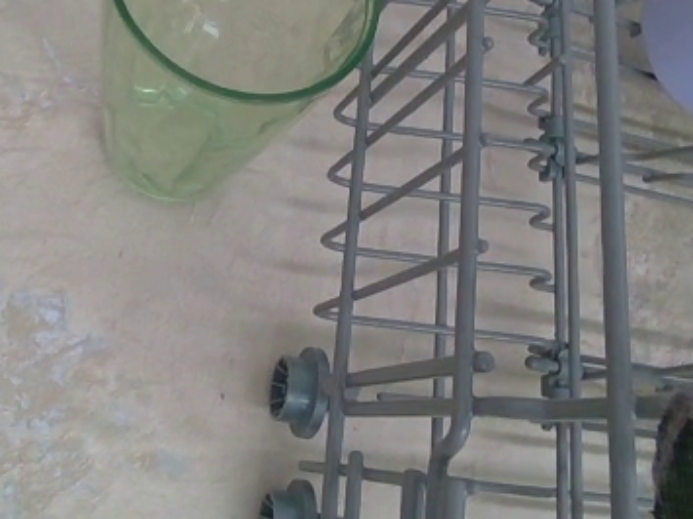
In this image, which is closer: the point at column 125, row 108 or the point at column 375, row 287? point at column 125, row 108
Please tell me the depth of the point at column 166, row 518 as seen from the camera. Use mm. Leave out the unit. 306
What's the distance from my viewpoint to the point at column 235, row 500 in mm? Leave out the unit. 317
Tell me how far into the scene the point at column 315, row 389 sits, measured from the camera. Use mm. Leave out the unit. 308
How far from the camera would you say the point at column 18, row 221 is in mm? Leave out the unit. 306
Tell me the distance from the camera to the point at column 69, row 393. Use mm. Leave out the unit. 301
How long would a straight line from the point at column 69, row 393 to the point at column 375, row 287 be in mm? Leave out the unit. 130
